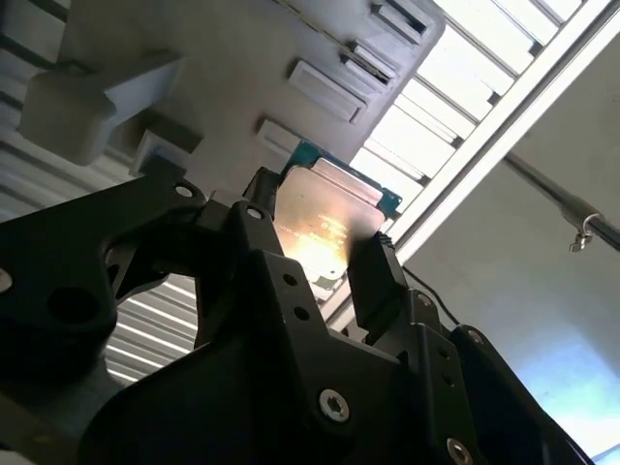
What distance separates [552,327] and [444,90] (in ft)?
5.506

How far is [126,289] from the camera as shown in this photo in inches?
3.66

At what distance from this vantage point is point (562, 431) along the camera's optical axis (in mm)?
87

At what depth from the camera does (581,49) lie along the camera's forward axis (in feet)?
0.879

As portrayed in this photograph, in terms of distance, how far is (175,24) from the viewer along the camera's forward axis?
254 millimetres

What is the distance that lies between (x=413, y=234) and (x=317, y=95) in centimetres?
15.4

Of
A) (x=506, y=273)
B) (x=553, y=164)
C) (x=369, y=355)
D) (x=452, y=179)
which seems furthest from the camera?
(x=506, y=273)

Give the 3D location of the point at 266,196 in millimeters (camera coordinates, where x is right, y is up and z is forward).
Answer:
(-14, 12, 128)

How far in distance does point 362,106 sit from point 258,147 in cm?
8.5

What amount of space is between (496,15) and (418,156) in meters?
0.108

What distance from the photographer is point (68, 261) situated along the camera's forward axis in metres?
0.068

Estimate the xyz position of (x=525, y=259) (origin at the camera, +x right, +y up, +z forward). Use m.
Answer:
(0.794, -0.101, 1.397)

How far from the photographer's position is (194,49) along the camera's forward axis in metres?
0.262

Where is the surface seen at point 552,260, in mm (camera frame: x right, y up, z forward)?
(898, -105, 1402)

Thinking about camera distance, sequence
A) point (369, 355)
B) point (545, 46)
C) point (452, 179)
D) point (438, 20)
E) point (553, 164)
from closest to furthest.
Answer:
point (369, 355) → point (438, 20) → point (545, 46) → point (452, 179) → point (553, 164)

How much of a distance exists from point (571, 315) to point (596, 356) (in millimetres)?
334

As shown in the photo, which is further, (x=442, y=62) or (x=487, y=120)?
(x=487, y=120)

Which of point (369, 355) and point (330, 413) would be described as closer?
point (330, 413)

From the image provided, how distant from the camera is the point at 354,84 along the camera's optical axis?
274mm

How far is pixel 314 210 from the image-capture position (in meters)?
0.138

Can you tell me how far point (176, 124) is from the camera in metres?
0.288

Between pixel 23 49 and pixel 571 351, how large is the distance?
2061 millimetres
